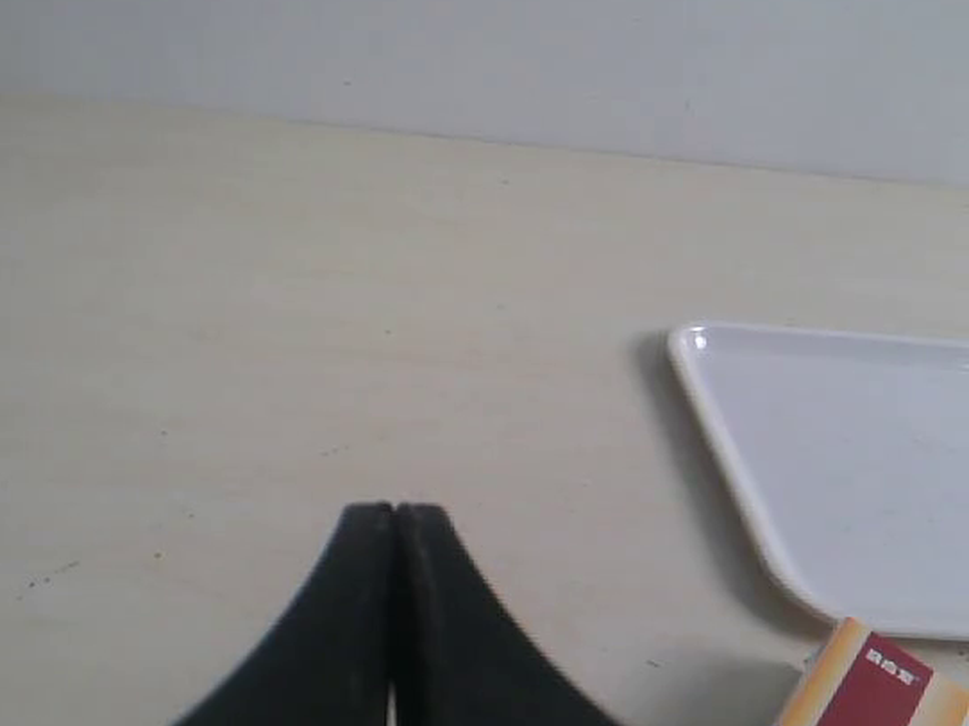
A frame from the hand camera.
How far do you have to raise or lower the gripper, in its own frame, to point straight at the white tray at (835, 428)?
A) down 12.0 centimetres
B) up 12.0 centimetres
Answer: A
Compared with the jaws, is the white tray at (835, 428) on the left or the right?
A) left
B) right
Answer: B
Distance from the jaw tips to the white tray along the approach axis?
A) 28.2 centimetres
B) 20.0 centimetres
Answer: A
